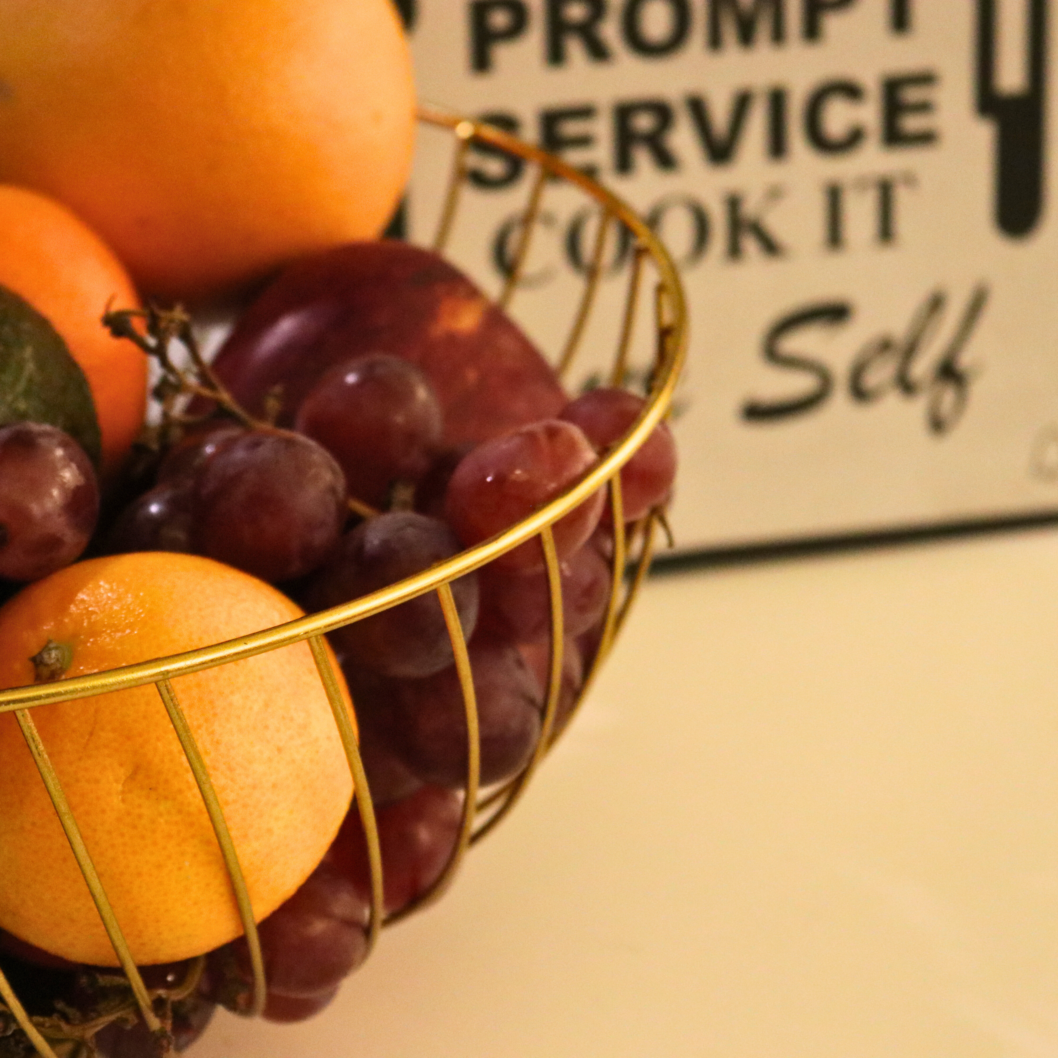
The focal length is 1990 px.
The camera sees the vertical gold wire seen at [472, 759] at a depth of 0.332m.
